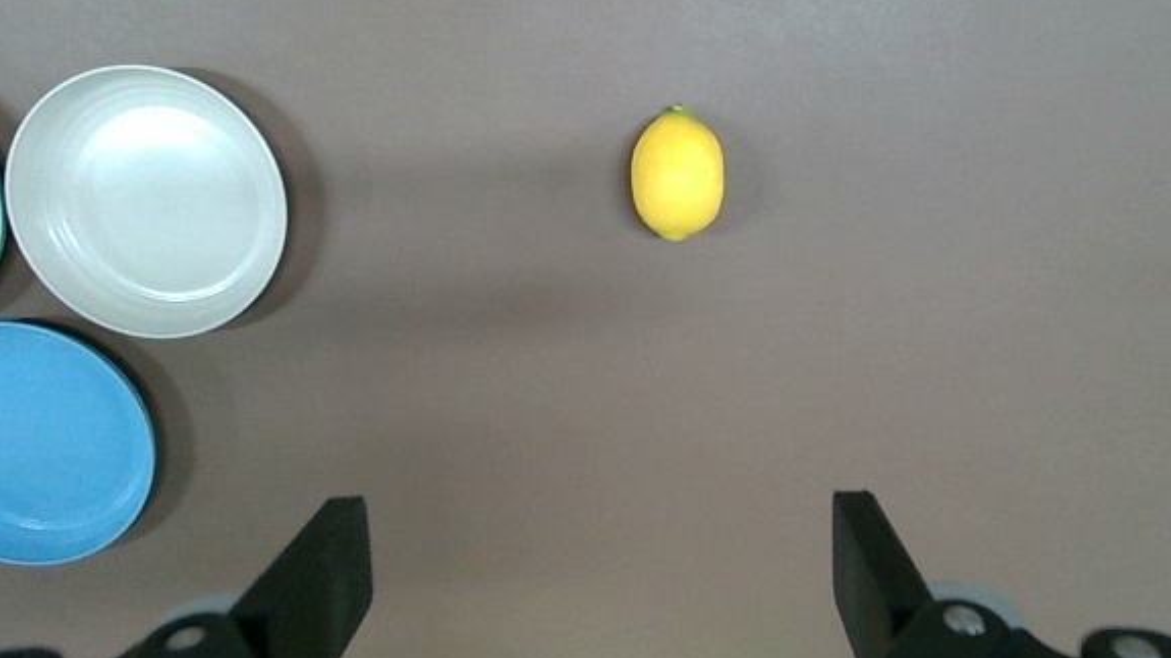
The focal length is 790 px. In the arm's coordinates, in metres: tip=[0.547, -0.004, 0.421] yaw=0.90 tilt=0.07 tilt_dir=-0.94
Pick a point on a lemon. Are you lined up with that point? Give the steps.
Lemon: at (679, 178)
Going straight down, the gripper lands at: (642, 204)
Offset right in the image ≈ 0.025 m
Offset up in the image ≈ 0.018 m
Image right, in the arm's axes = (cos(yaw), sin(yaw)) = (cos(0.90), sin(0.90)) = (0.622, 0.783)
Image up, in the arm's axes = (-sin(yaw), cos(yaw)) = (-0.783, 0.622)
Move = offset right × image right + offset up × image up = 0.025 × (0.622, 0.783) + 0.018 × (-0.783, 0.622) = (0.001, 0.031) m
New position = tip + move = (0.547, -0.004) + (0.001, 0.031) = (0.548, 0.027) m
Length of the move = √(0.001² + 0.031²) = 0.031 m
Lined up (within 0.02 m)? 0.031 ≥ 0.02, so no
